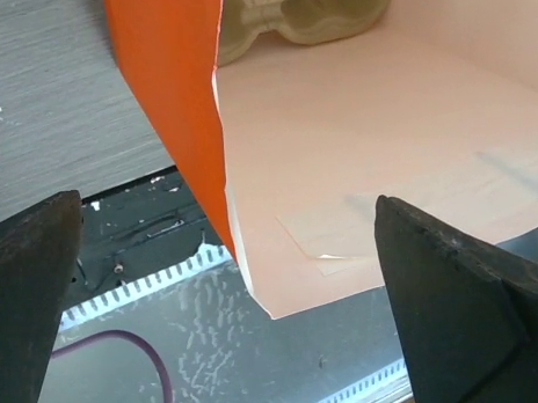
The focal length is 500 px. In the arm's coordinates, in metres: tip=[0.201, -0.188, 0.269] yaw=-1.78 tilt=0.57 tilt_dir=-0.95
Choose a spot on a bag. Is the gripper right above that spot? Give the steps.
Bag: pixel (526, 79)
Going straight down, the gripper lands at: (90, 17)
Offset right in the picture: about 0.211 m
Offset up in the picture: about -0.012 m
Picture right, in the arm's axes = (cos(yaw), sin(yaw)) = (cos(-1.78), sin(-1.78)) = (-0.208, -0.978)
Picture up, in the arm's axes = (-sin(yaw), cos(yaw)) = (0.978, -0.208)
Move = offset right * picture right + offset up * picture up = 0.211 * (-0.208, -0.978) + (-0.012) * (0.978, -0.208) = (-0.056, -0.204) m
New position = tip + move = (0.201, -0.188) + (-0.056, -0.204) = (0.145, -0.392) m
Distance to move = sqrt((-0.056)^2 + (-0.204)^2) = 0.212 m
Lined up (within 0.02 m)? 0.212 >= 0.02, so no
